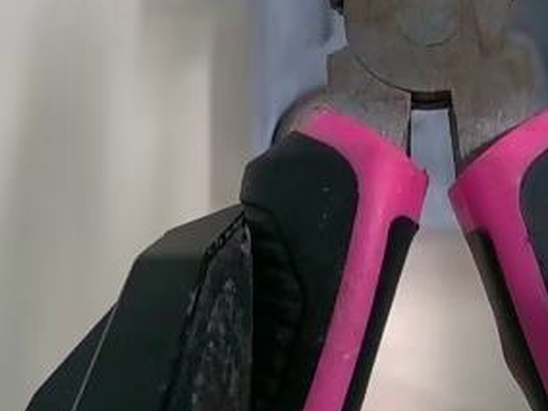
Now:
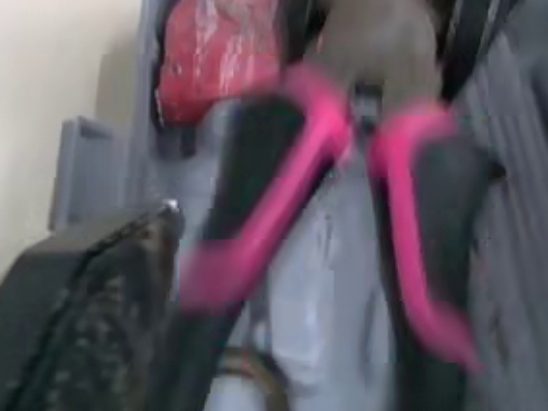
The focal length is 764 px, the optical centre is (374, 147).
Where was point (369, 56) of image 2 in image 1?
moved
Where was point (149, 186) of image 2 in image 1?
out of view
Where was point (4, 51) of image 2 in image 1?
out of view
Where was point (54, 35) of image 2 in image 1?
out of view
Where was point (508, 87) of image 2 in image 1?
out of view
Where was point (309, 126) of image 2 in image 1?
moved
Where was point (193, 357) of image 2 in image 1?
on the gripper
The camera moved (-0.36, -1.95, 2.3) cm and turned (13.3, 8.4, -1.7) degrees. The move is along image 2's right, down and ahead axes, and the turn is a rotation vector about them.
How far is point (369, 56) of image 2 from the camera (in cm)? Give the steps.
In image 1: it moved, so can't triangulate
Depth by eye ≈ 14.7 cm
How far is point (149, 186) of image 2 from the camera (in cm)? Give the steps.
In image 1: out of view, so can't triangulate
Depth by eye ≈ 23.3 cm
